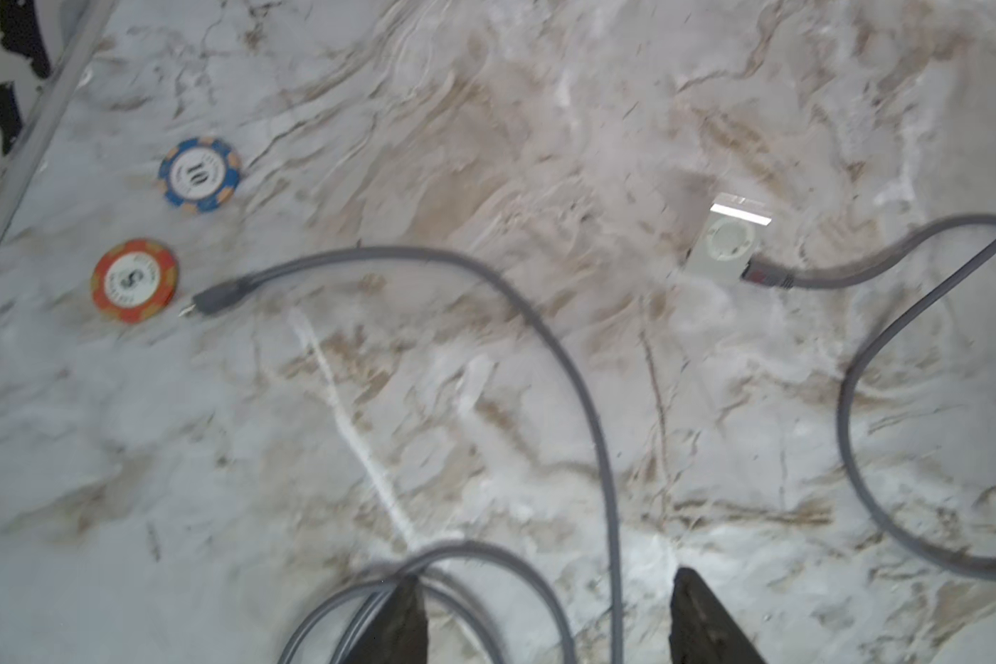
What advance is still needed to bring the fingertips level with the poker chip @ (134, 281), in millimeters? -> 162
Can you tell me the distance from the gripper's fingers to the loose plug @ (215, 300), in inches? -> 8.7
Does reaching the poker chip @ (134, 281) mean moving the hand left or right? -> left
